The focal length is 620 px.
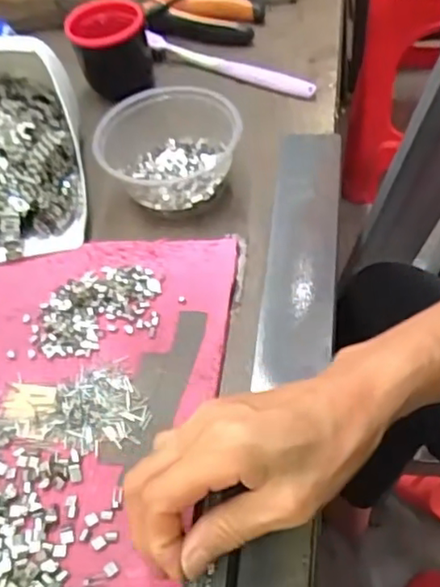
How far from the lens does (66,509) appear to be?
341 mm

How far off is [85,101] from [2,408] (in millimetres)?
330

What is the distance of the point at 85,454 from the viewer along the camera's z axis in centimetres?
36.3

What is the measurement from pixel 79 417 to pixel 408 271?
1.260ft

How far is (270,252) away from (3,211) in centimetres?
19.9

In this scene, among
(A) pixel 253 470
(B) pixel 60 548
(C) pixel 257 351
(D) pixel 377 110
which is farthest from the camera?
(D) pixel 377 110

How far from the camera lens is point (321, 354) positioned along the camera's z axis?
39.0cm

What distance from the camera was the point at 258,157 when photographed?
0.512 metres

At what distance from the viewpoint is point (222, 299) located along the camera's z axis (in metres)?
0.426

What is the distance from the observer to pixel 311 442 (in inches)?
10.23

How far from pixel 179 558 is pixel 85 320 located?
0.197m

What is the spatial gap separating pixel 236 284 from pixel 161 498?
0.206m

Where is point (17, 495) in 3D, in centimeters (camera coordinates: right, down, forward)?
(-11.4, 11.7, 35.1)

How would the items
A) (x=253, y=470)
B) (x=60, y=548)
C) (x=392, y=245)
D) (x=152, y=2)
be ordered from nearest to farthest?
(x=253, y=470)
(x=60, y=548)
(x=152, y=2)
(x=392, y=245)

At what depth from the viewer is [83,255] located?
0.467 metres

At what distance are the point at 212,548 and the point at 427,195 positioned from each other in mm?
776

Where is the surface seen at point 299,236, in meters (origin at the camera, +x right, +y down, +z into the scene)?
(0.059, -0.038, 0.448)

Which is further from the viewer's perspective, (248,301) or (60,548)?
(248,301)

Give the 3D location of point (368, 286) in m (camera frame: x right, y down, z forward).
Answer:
(0.153, -0.004, 0.629)

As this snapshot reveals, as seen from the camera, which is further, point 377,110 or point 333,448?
point 377,110

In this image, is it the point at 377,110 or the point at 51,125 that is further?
the point at 377,110

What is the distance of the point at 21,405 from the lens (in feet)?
1.291

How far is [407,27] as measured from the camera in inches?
47.50
